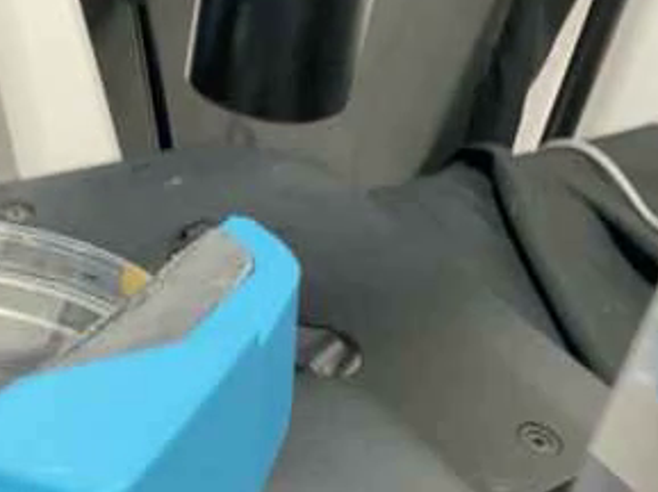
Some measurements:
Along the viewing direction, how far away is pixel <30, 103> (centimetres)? about 35.5 cm
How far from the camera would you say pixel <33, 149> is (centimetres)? about 35.3 cm
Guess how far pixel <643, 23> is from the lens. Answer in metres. about 1.023 m
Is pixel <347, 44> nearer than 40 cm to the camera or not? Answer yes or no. yes
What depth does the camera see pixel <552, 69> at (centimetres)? about 106.9 cm
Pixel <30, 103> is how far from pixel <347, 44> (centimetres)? about 15.7 cm
